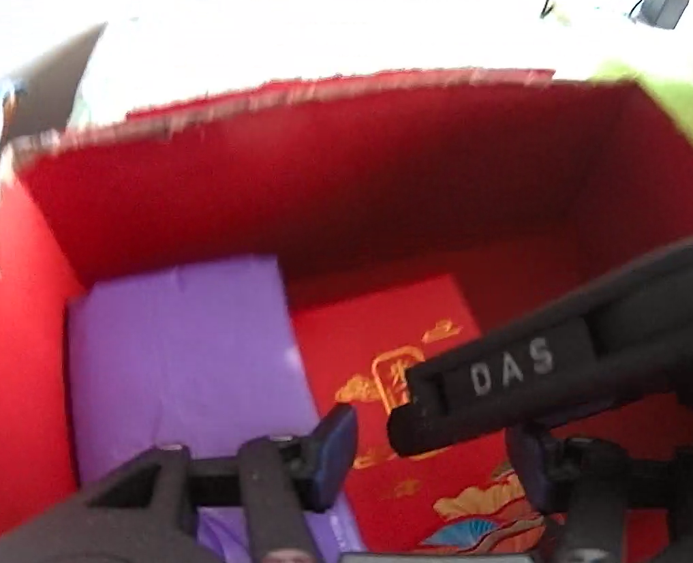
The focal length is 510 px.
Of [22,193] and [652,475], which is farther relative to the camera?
[22,193]

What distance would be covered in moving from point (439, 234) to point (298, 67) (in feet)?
0.746

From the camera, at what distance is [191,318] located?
0.634ft

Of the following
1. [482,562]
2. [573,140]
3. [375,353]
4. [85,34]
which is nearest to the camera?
[482,562]

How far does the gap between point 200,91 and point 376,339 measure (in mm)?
279

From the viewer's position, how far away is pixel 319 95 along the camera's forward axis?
18.4cm

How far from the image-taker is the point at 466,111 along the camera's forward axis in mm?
211

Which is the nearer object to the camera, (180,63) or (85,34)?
(180,63)

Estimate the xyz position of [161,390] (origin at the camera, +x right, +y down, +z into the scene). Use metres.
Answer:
(-0.069, 0.039, 0.175)

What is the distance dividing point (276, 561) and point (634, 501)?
0.225 ft

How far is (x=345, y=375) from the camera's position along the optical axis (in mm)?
206

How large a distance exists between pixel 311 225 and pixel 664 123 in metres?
0.178

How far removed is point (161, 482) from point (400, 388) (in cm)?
13.2

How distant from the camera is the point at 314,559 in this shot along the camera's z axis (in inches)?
2.44

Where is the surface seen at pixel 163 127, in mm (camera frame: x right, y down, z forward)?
(-69, -56, 174)

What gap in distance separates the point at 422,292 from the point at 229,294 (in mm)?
87

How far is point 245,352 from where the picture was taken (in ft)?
0.617

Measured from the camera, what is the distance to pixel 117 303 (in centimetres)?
19.4

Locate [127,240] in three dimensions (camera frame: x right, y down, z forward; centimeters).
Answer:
(-9.9, -1.8, 21.2)

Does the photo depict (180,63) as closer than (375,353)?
No

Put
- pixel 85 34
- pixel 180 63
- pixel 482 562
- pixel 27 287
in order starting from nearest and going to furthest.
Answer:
1. pixel 482 562
2. pixel 27 287
3. pixel 180 63
4. pixel 85 34

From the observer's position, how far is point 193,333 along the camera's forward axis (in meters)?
0.190

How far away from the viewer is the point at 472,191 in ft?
0.832
